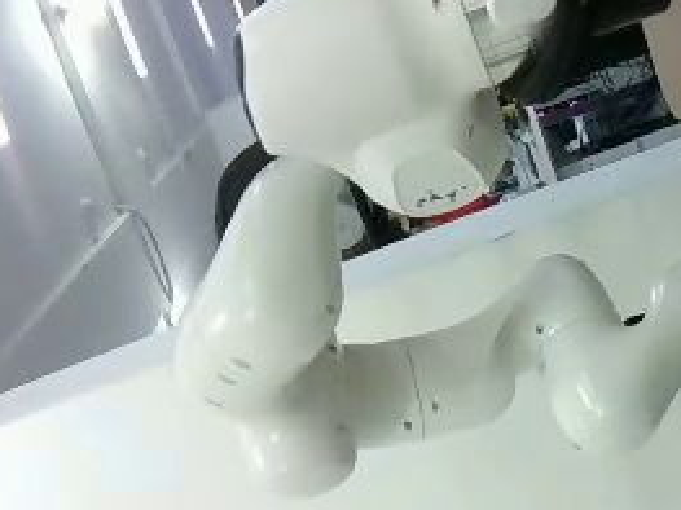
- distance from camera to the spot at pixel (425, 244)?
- Around 207.4cm
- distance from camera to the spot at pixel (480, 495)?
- Around 214.6cm
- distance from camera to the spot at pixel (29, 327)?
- Around 298.5cm
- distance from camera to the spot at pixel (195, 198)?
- Around 515.3cm
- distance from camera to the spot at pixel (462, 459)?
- Around 211.7cm
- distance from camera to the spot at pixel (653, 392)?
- Around 90.4cm
